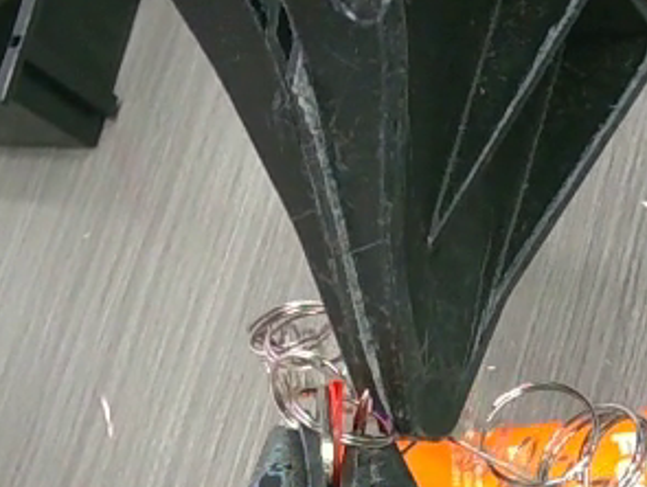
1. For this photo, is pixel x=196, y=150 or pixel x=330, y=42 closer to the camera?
Pixel x=330, y=42 is nearer.
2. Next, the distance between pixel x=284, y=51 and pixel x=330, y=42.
It's about 1.4 centimetres.
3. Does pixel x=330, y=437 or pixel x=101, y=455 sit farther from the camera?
That would be pixel x=101, y=455.
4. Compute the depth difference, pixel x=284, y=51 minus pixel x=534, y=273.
Something like -25.0 centimetres.
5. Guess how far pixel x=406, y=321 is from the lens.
Roughly 13.4 centimetres from the viewpoint.
